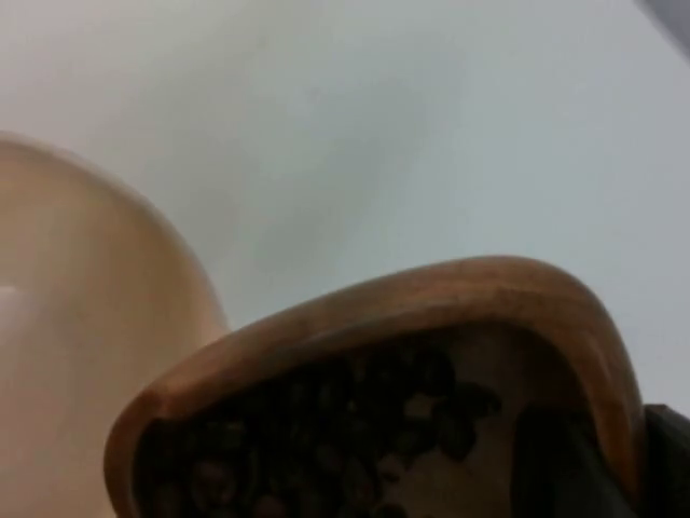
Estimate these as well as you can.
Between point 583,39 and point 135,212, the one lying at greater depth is point 583,39.
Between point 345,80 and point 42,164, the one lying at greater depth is point 345,80.
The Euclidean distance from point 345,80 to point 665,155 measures 26.0 centimeters.
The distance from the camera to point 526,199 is 45.2 centimeters.
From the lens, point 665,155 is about 50.2 centimeters away.
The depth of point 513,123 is 45.5 centimeters.
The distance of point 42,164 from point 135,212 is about 5.0 centimeters.
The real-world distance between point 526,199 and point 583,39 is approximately 13.5 centimeters.
